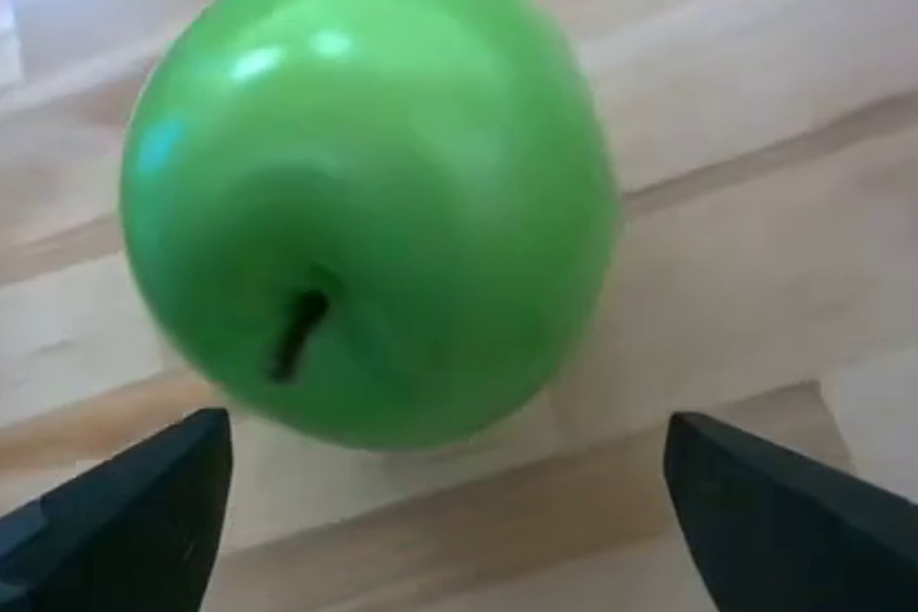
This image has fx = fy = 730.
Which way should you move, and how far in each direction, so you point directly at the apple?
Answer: 0.5 inches to the left and 1.4 inches up.
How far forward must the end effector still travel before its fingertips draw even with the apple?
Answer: About 0.3 inches.
